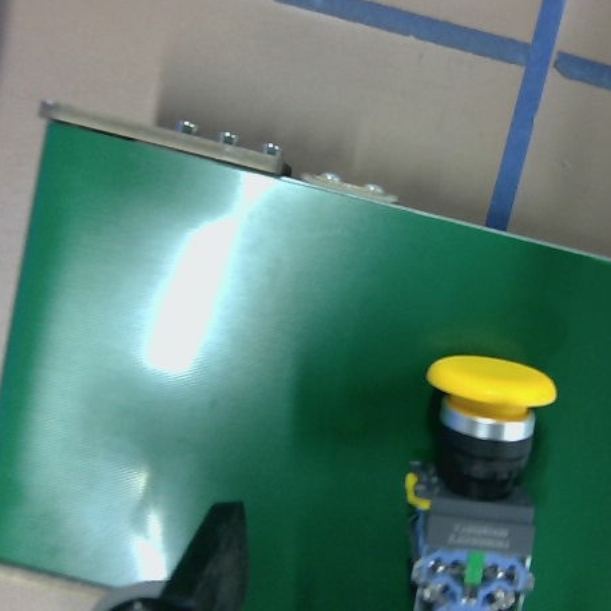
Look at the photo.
the yellow-capped button camera depth:
19.5cm
the yellow-capped button offset left or right:
Right 1.7cm
the yellow-capped button height off gripper centerline, wrist view:
Up 2.4cm
